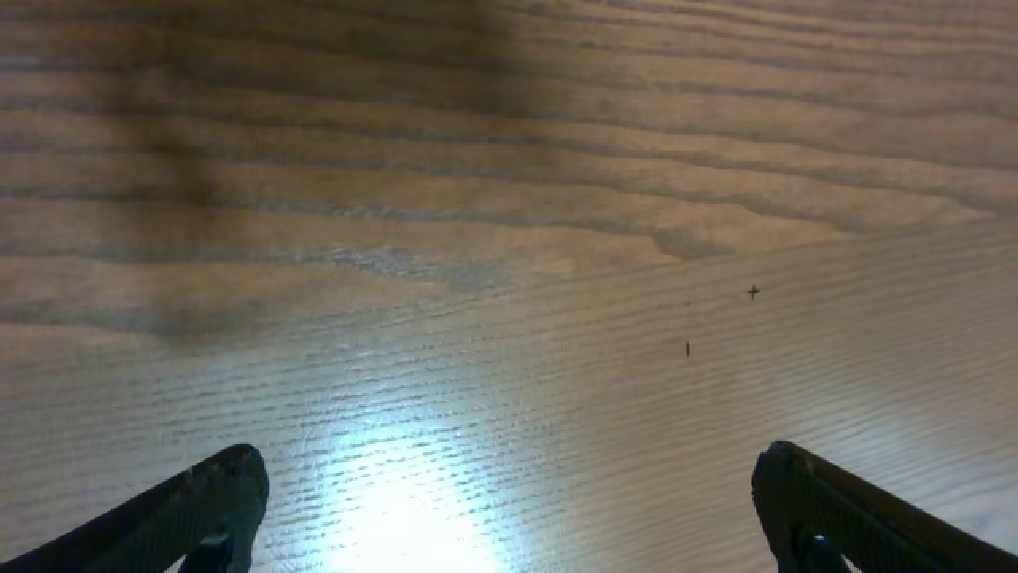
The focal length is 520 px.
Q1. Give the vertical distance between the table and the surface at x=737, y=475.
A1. It's 0.0 cm up.

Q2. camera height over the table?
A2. It's 16.4 cm up.

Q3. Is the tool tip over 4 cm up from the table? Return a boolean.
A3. true

